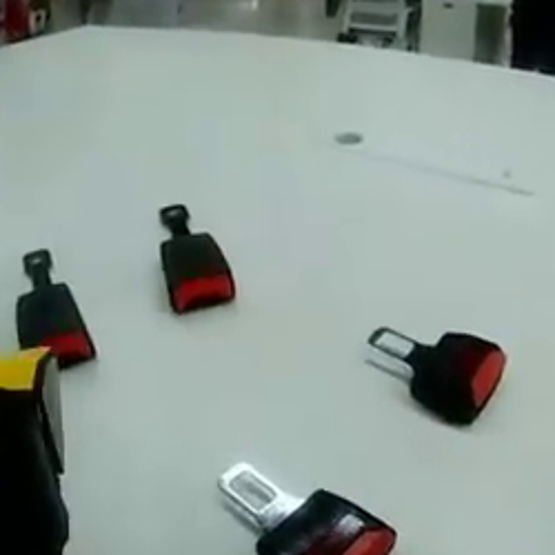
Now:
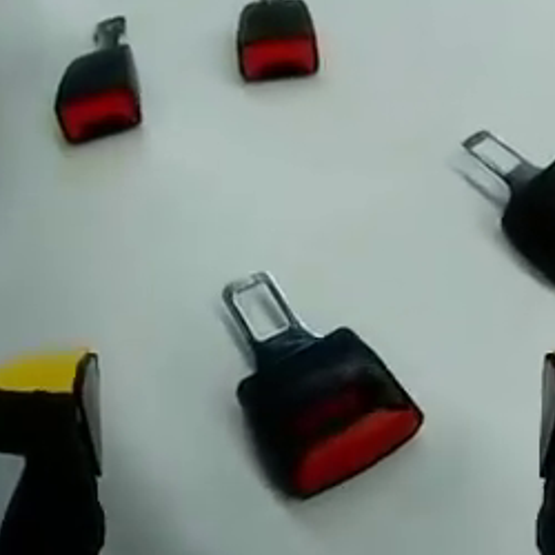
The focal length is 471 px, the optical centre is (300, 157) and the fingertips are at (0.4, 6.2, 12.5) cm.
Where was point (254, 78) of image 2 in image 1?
[184, 310]
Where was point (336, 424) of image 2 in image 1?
[337, 550]
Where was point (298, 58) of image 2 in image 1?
[219, 290]
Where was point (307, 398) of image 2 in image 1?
[309, 540]
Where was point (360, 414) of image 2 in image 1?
[352, 539]
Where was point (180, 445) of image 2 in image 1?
out of view
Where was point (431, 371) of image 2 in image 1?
[390, 506]
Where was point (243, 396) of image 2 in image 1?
[260, 551]
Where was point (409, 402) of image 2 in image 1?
[383, 525]
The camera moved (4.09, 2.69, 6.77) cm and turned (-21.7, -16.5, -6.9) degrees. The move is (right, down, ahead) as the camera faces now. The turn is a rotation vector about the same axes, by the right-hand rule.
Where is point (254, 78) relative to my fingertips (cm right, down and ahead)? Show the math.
In image 1: (184, 310)
Lens distortion: too large to triangulate
Depth ≈ 31.9 cm
Right of the camera = (x - centre x) × depth / focal length = (254 - 300) × 31.9 / 471 = -3.1 cm
Down from the camera = (y - centre y) × depth / focal length = (78 - 157) × 31.9 / 471 = -5.4 cm
From the fingertips = (right, down, depth) - fingertips = (-3.1, -5.4, 31.9) - (0.4, 6.2, 12.5) = (-3.5, -11.6, 19.4) cm
Would the fingertips close on that exact spot? no
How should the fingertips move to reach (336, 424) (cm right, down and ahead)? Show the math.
In image 1: (337, 550)
Lens distortion: too large to triangulate
Depth ≈ 13.8 cm
Right of the camera ≈ 1.2 cm
Down from the camera ≈ 8.9 cm
From the fingertips = (right, down, depth) - fingertips = (1.2, 8.9, 13.8) - (0.4, 6.2, 12.5) = (0.8, 2.7, 1.3) cm
Would the fingertips close on that exact spot? no
